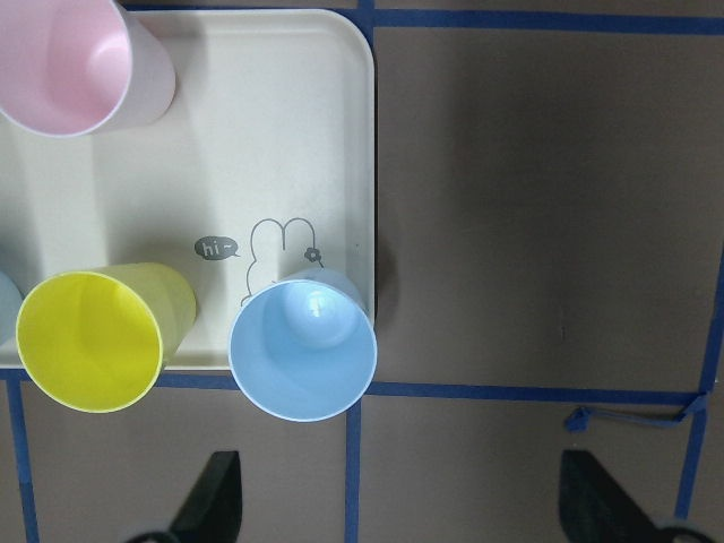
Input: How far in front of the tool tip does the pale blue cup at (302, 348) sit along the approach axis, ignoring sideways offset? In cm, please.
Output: About 18.0 cm along the axis.
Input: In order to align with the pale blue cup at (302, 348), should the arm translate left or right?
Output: That's left.
